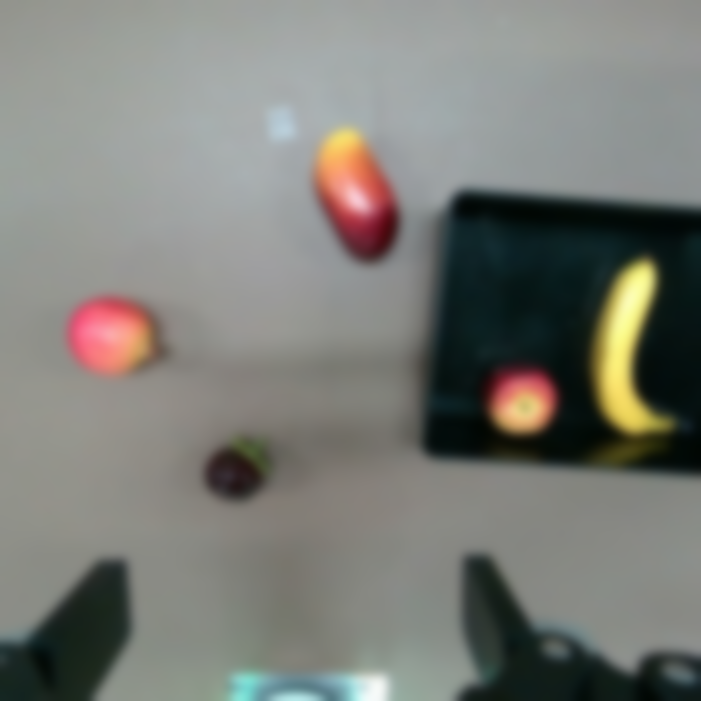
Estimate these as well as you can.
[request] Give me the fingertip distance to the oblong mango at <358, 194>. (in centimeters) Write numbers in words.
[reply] forty-one centimetres
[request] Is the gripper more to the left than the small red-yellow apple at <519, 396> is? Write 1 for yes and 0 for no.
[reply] 1
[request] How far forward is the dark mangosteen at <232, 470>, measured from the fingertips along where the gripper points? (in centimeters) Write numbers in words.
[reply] forty-one centimetres
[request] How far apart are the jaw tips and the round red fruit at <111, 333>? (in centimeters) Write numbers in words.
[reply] forty-three centimetres
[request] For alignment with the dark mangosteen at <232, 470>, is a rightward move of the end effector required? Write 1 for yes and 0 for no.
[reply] 0
